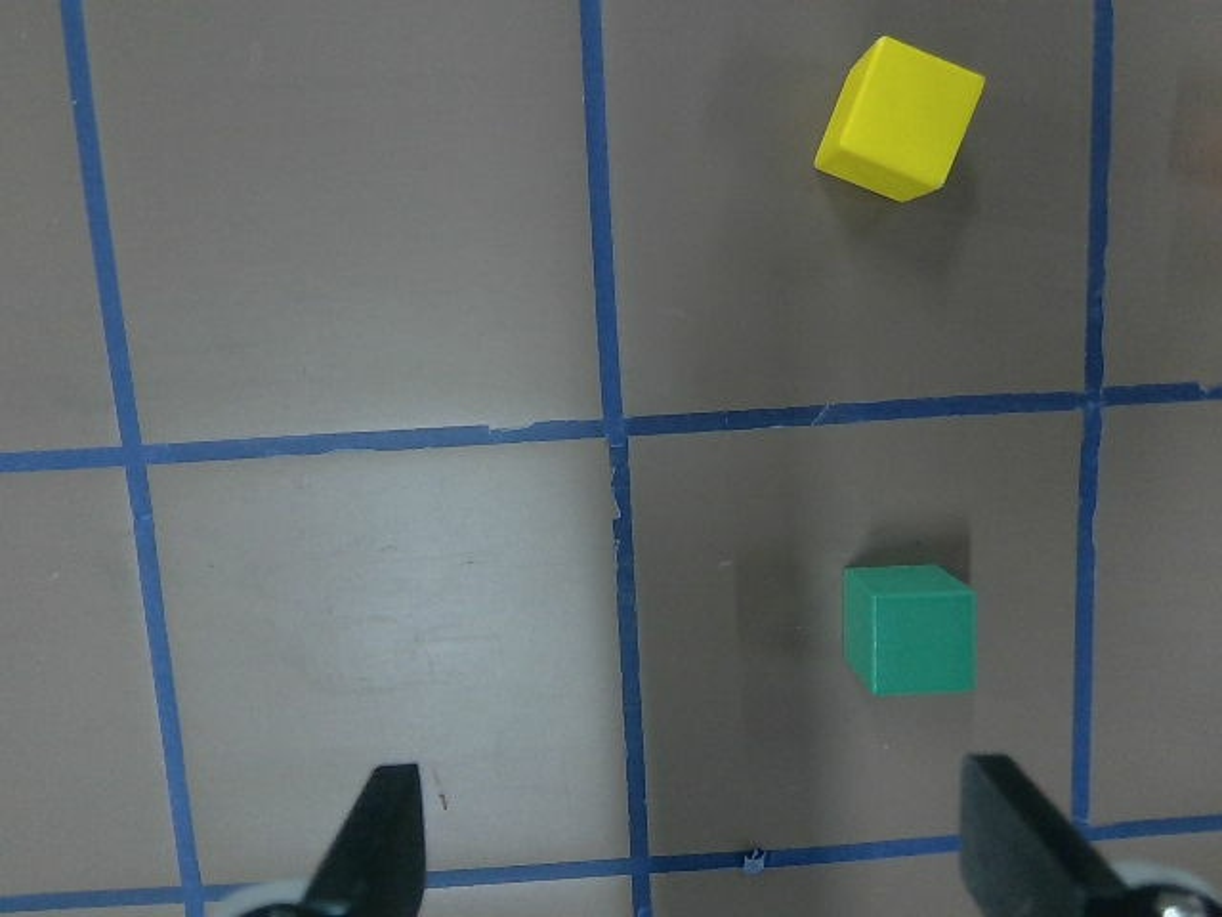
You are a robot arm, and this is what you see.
Question: In image coordinates where y increases downward, which object has the bigger y value: the yellow block located at (905, 104) or the green block located at (909, 616)?
Answer: the green block

Question: Should someone behind the camera, looking the same way, grab the green block located at (909, 616) with their left or right hand if they want to reach across their body?
Answer: left

